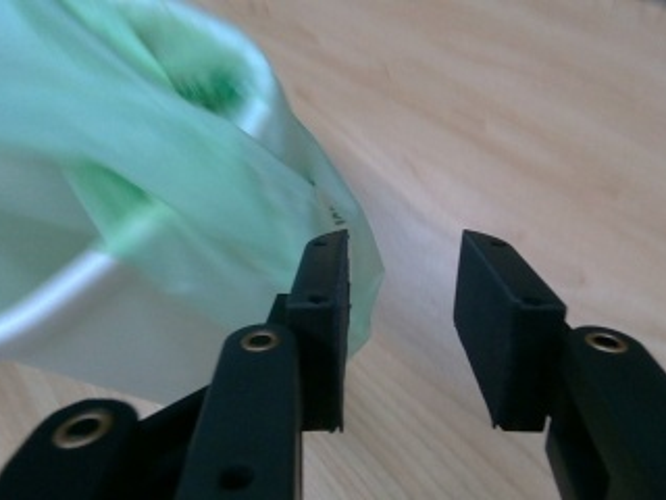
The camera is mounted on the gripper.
1. What's the camera's distance to pixel [544, 169]? Tell me briefly.
About 286 millimetres from the camera.
2. Tell me how far into the scene pixel [46, 463] sits, measured from the camera. Tell me briefly.
Somewhere near 52 millimetres.
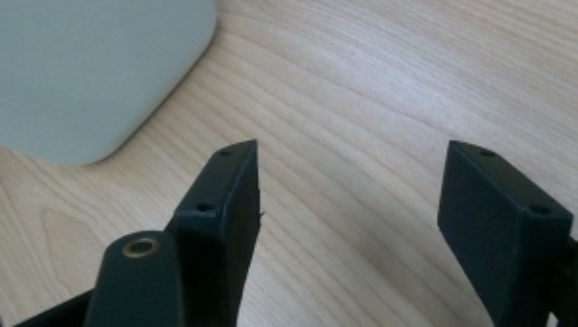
3. What's the camera's distance to pixel [349, 266]? Tell me briefly.
About 144 millimetres from the camera.
4. Tell me how far into the scene pixel [185, 27] sits, measured from the camera. Tell me briefly.
Somewhere near 175 millimetres.
